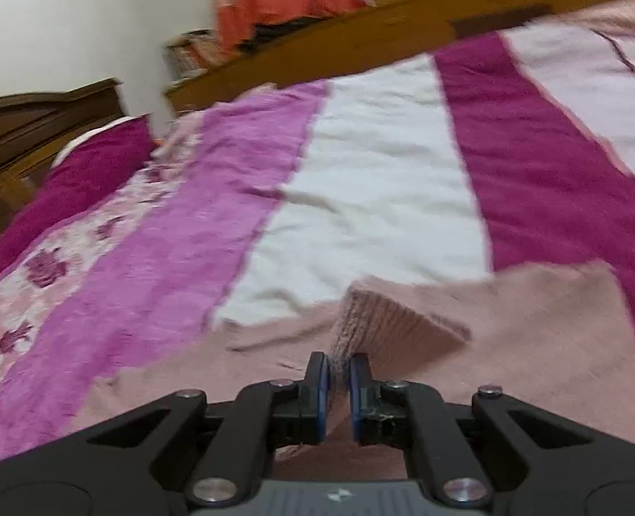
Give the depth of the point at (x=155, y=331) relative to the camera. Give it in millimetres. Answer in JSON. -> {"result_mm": 471}
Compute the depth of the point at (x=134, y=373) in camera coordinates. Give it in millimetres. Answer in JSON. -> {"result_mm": 388}
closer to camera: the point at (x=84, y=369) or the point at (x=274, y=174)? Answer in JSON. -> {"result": "point at (x=84, y=369)"}
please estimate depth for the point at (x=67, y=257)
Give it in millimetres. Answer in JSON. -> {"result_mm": 873}
